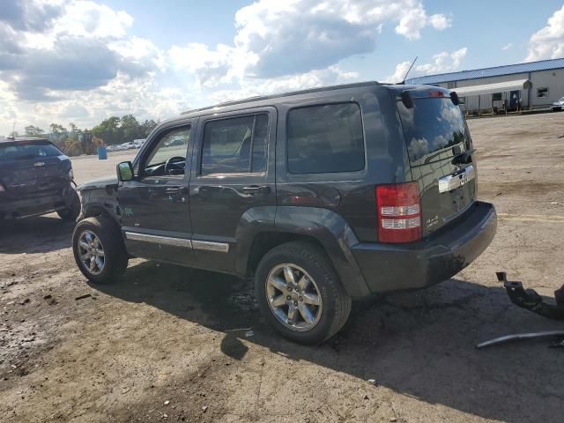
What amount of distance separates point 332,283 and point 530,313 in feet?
5.97

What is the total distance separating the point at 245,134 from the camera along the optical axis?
11.9 ft

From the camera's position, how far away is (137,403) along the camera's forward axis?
285 cm

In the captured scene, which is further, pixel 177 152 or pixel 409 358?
pixel 177 152

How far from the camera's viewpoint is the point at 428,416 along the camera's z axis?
2484 millimetres

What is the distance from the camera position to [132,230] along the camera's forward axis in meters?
4.60

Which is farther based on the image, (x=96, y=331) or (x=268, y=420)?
(x=96, y=331)

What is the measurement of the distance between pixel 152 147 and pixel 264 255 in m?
1.84

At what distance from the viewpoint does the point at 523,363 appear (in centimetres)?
288

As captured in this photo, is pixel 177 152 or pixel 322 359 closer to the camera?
pixel 322 359

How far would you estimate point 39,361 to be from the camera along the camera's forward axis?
11.5ft

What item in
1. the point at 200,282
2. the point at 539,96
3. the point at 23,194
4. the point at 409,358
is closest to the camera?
the point at 409,358

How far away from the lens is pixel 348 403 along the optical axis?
105 inches

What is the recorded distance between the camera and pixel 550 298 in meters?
3.73

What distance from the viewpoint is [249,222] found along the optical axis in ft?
11.3

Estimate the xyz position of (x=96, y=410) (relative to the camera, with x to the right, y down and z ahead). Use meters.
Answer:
(-1.25, 1.34, 2.82)

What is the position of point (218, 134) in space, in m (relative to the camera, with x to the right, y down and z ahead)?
(-0.58, -0.71, 3.84)

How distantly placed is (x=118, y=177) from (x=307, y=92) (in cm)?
235

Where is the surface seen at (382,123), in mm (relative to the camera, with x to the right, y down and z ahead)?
(685, -595, 2842)

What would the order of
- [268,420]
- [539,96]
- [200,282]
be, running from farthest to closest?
[539,96] → [200,282] → [268,420]

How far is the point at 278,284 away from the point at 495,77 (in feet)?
180

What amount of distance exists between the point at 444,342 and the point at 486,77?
180ft

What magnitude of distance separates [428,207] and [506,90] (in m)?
48.1
